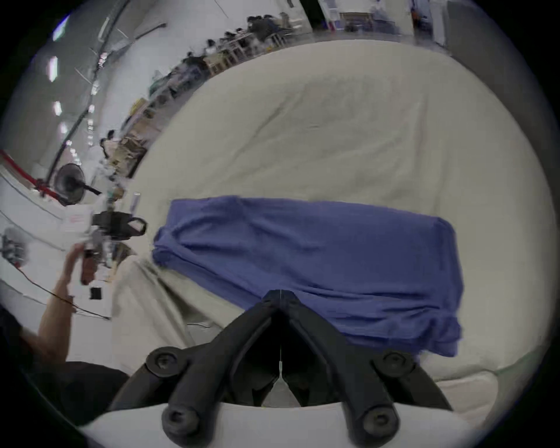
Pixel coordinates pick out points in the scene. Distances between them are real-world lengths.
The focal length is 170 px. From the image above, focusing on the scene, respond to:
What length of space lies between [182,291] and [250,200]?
24.2cm

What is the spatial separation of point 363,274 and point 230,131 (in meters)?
0.473

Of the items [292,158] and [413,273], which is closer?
[413,273]

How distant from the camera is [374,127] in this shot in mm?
253

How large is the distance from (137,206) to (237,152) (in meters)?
0.556

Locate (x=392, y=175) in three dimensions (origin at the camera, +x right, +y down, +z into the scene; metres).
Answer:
(0.173, -0.075, 0.211)

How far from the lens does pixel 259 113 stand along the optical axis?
0.401m

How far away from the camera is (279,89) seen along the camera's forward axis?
429mm

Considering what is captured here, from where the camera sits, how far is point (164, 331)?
24.5 centimetres

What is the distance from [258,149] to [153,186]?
494 millimetres

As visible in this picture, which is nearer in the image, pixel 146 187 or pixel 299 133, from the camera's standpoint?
pixel 299 133

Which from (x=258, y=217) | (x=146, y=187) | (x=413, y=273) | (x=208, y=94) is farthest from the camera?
(x=208, y=94)

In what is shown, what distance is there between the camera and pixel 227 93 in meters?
0.605

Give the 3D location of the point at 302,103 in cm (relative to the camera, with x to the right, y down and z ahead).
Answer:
(5.8, -31.0, 35.2)

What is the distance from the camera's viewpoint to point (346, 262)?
0.205 meters

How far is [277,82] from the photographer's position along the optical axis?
465 millimetres

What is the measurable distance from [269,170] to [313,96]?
0.265 m

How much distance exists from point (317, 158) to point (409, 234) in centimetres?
19.4

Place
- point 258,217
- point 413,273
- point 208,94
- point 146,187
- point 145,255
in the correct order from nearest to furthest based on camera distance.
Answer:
point 413,273
point 258,217
point 145,255
point 146,187
point 208,94

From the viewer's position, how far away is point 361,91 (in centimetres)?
30.4

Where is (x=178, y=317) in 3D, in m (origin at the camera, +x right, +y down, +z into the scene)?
(-0.218, 0.200, 0.278)

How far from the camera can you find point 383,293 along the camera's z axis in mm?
170

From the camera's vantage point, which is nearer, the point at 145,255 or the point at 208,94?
the point at 145,255
